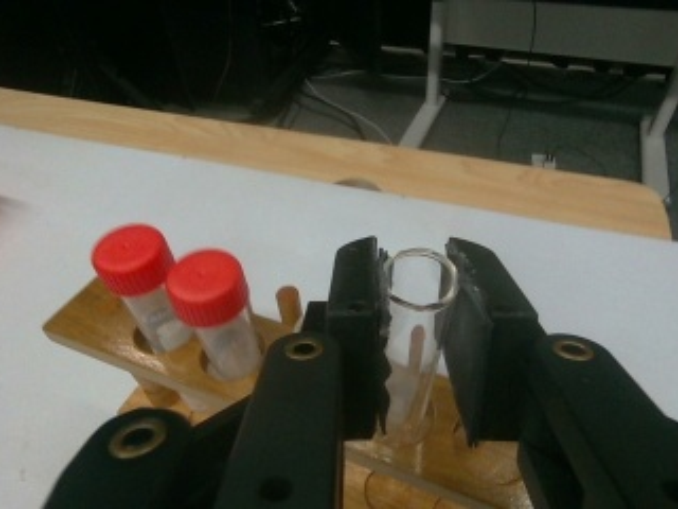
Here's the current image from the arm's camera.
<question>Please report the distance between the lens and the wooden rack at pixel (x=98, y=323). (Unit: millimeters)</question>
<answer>177 millimeters</answer>
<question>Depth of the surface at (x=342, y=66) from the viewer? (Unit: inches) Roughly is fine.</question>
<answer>80 inches</answer>
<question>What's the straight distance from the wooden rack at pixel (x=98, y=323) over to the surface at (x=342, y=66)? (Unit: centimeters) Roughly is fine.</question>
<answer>204 centimeters</answer>
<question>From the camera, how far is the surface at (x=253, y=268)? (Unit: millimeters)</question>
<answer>312 millimeters</answer>
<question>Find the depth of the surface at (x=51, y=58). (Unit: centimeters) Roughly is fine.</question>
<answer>146 centimeters</answer>
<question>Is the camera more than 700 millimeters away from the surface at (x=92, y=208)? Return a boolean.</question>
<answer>false</answer>
